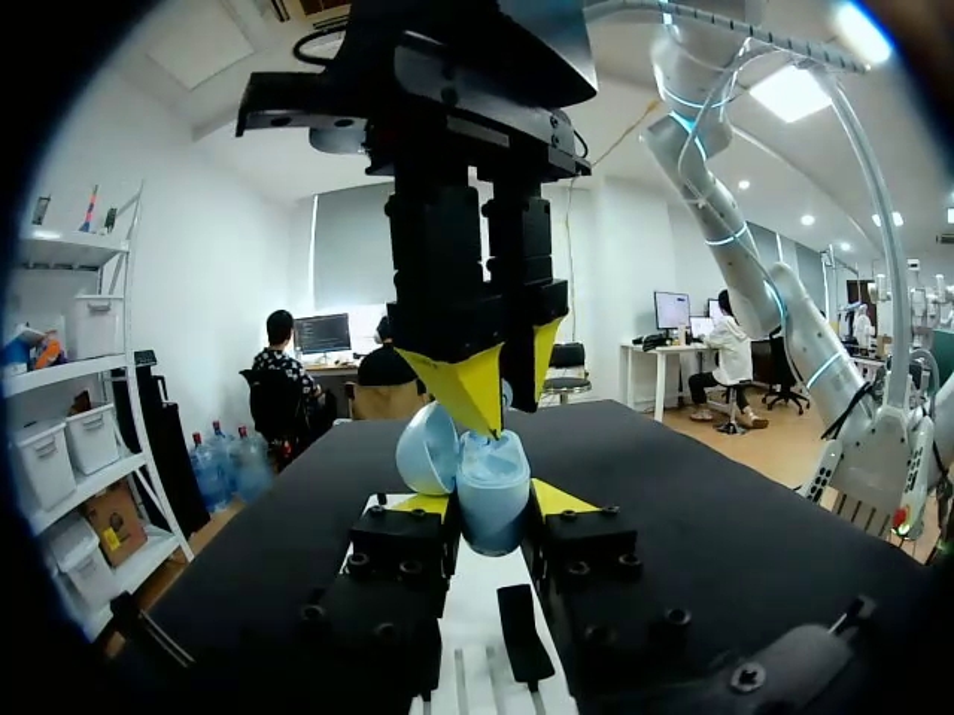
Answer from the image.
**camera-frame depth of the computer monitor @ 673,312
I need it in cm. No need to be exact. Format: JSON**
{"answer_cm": 257}

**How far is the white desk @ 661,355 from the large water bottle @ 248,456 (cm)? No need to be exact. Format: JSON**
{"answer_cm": 297}

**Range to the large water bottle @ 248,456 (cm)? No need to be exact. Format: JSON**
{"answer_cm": 135}

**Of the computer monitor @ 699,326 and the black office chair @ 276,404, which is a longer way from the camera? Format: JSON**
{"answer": "computer monitor"}

